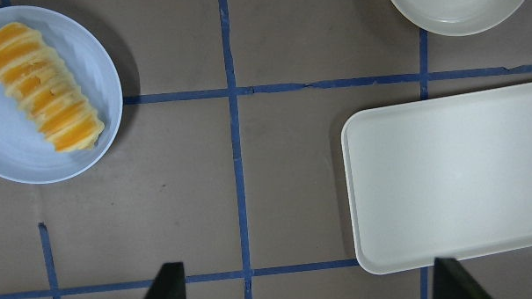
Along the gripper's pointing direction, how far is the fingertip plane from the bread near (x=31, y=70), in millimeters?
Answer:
About 280 millimeters
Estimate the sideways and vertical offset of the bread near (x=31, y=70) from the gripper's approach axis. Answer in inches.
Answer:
Left by 10.8 inches and up by 3.4 inches
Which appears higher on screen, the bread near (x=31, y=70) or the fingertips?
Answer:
The bread near (x=31, y=70)
